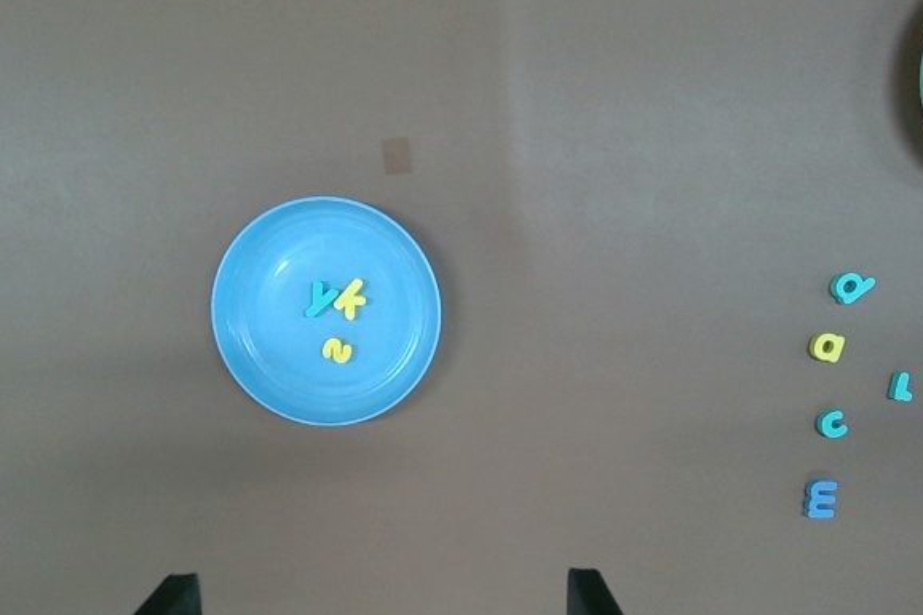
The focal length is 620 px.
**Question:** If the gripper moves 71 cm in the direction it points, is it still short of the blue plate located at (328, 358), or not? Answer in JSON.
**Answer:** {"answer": false}

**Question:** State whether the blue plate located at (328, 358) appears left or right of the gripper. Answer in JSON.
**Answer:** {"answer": "left"}

